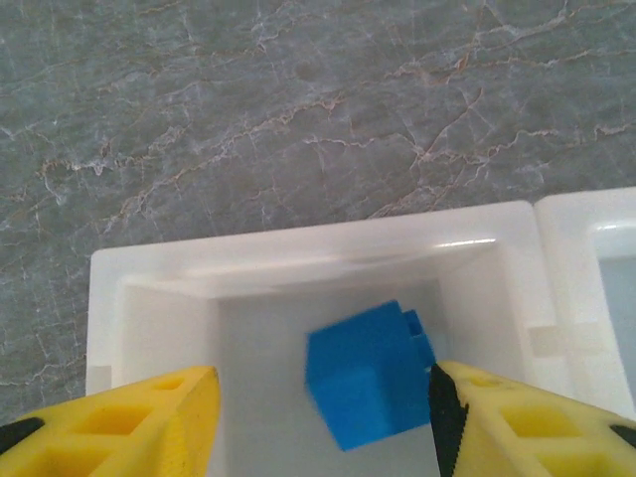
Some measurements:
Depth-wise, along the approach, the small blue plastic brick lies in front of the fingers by 1.8 cm.
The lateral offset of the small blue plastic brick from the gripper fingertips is 2.0 cm right.
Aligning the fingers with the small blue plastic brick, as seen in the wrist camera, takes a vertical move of 1.9 cm down.
